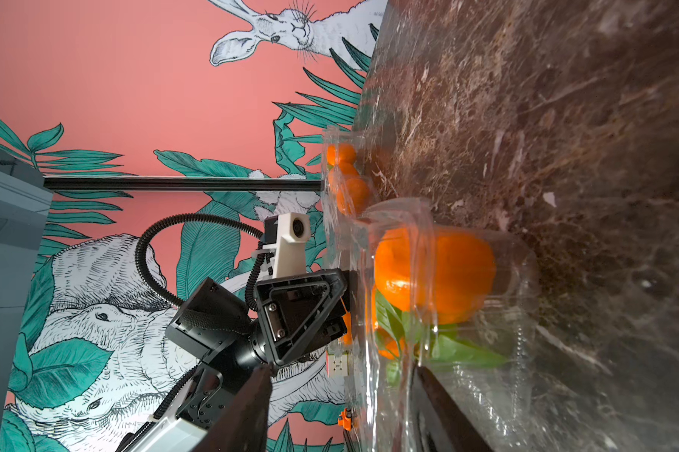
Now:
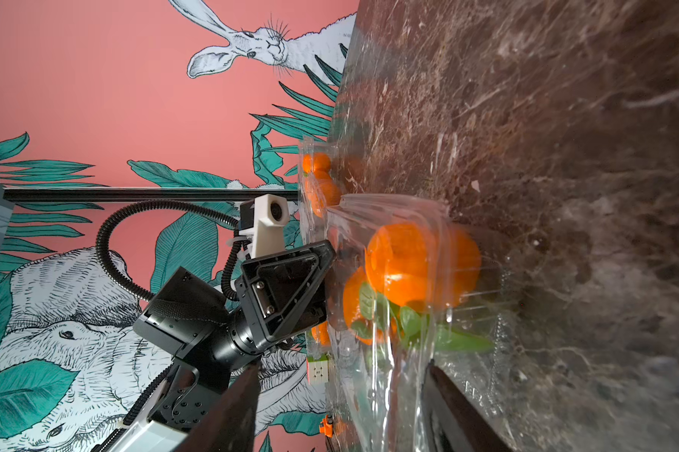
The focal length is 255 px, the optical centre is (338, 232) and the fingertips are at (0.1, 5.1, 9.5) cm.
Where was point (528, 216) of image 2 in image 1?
[635, 248]
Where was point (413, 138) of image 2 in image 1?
[460, 133]
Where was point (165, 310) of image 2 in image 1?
[194, 320]
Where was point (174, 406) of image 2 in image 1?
[200, 406]
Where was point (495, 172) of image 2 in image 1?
[583, 185]
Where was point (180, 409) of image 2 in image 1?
[205, 410]
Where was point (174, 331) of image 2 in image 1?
[201, 338]
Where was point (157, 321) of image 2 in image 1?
[186, 328]
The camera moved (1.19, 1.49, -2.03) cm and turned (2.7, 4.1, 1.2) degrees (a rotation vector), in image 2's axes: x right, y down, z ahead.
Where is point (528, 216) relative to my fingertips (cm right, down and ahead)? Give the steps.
Same point in image 1: (635, 248)
Lens distortion: small
Without the rotation = (635, 248) rotated by (-2.7, -4.1, -1.2) degrees = (596, 253)
Disparity in x = 596 - 528 = 68 px
Pixels from centre = 596 - 338 = 258 px
Depth = (focal length · move right - pixels from centre · move ahead) / disparity = (255 · 1.19 - 258 · (-2.03)) / 68 = (303.45 - (-523.74)) / 68 = 827.19 / 68 = 12.2 cm
Right of the camera = (x - centre x) · depth / focal length = (528 - 338) · 12.2 / 255 = 9.1 cm
Down from the camera = (y - centre y) · depth / focal length = (216 - 232) · 12.2 / 255 = -0.8 cm
Offset = (right, down, depth) - fingertips = (9.1, -0.8, 12.2) - (0.1, 5.1, 9.5) = (9.0, -5.9, 2.7) cm
If I closed now, would that point be between the fingertips? no
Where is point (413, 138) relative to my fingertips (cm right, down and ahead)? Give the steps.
Same point in image 1: (460, 133)
Lens distortion: small
Without the rotation = (460, 133) rotated by (-2.7, -4.1, -1.2) degrees = (435, 147)
Disparity in x = 435 - 413 = 22 px
Pixels from centre = 435 - 338 = 97 px
Depth = (focal length · move right - pixels from centre · move ahead) / disparity = (255 · 1.19 - 97 · (-2.03)) / 22 = (303.45 - (-196.91)) / 22 = 500.36 / 22 = 22.7 cm
Right of the camera ≈ 6.7 cm
Down from the camera ≈ -7.9 cm
Offset = (right, down, depth) - fingertips = (6.7, -7.9, 22.7) - (0.1, 5.1, 9.5) = (6.6, -13.0, 13.2) cm
If I closed now, would that point be between the fingertips? no
